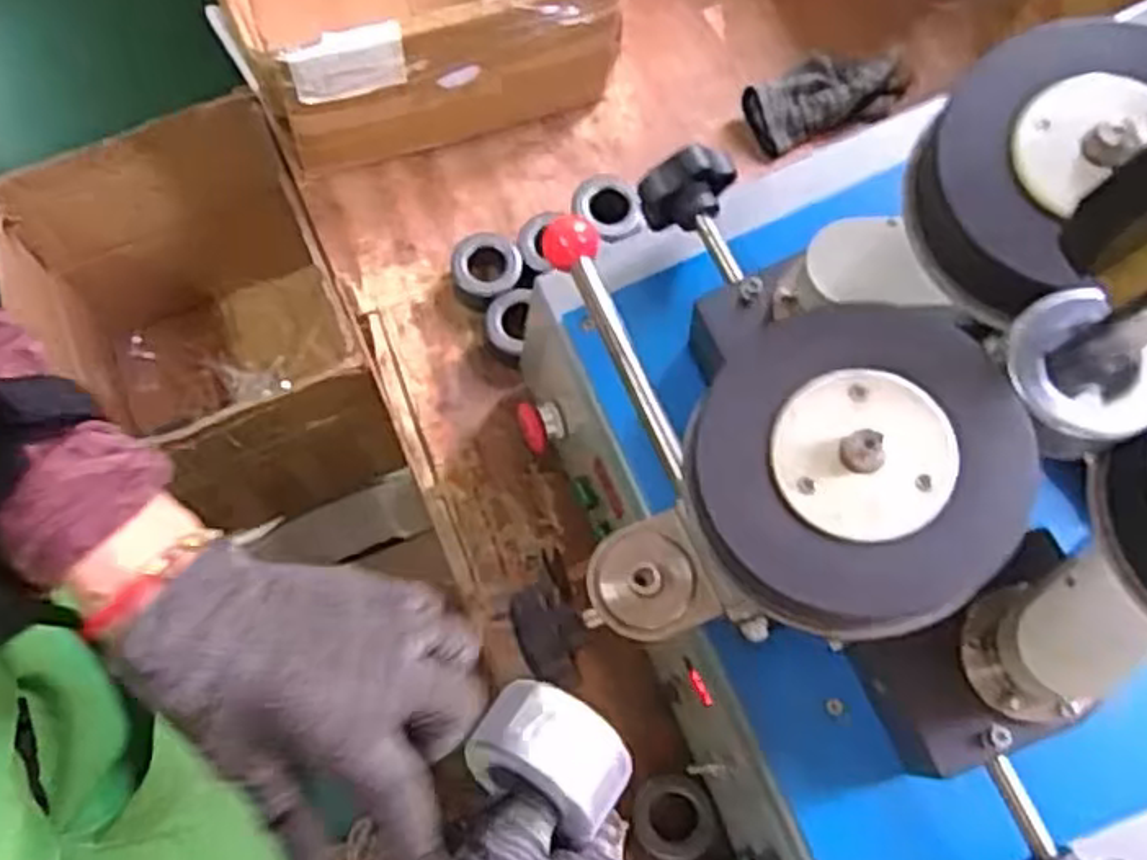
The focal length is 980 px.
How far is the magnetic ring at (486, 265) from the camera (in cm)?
87.9
